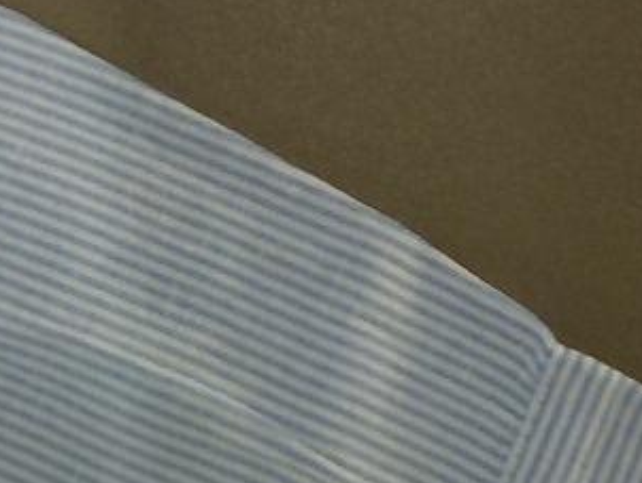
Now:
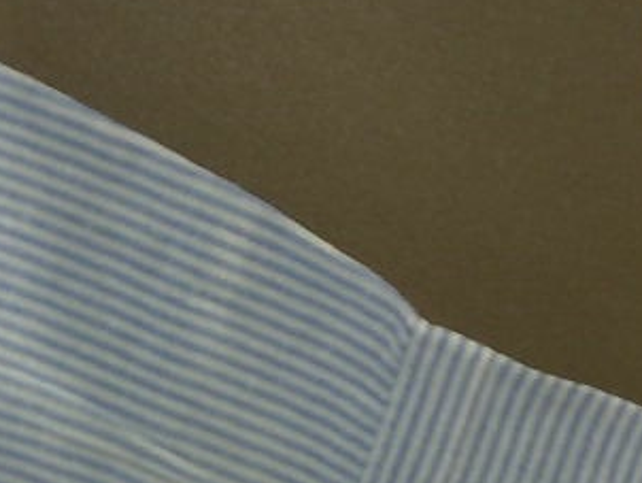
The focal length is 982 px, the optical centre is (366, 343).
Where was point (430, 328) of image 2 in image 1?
[566, 351]
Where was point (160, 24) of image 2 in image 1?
[326, 75]
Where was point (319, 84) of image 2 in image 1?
[466, 131]
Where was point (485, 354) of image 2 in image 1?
[615, 376]
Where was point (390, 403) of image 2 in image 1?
[526, 417]
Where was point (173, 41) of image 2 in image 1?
[337, 90]
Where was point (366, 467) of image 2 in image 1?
[501, 475]
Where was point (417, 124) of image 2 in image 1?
[553, 170]
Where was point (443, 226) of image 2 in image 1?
[573, 262]
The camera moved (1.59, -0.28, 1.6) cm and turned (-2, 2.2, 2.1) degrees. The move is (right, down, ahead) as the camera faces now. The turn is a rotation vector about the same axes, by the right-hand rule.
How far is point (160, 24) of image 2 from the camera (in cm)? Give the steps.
Match in image 1: (326, 75)
Lens distortion: small
With the camera's turn undone = (326, 75) rotated by (2, -2.2, -2.1) degrees = (277, 39)
Shift in x = 277 - 160 = 117 px
Pixels from centre = 277 - 366 = -89 px
Depth = (focal length × move right - pixels from centre × move ahead) / shift = (982 × 1.59 - (-89) × 1.6) / 117 = (1561.38 - (-142.4)) / 117 = 1703.78 / 117 = 14.6 cm
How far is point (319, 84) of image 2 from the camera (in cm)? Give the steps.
Match in image 1: (466, 131)
Lens distortion: small
With the camera's turn undone = (466, 131) rotated by (2, -2.2, -2.1) degrees = (420, 93)
Shift in x = 420 - 319 = 101 px
Pixels from centre = 420 - 366 = 54 px
Depth = (focal length × move right - pixels from centre × move ahead) / shift = (982 × 1.59 - 54 × 1.6) / 101 = (1561.38 - 86.4) / 101 = 1474.98 / 101 = 14.6 cm
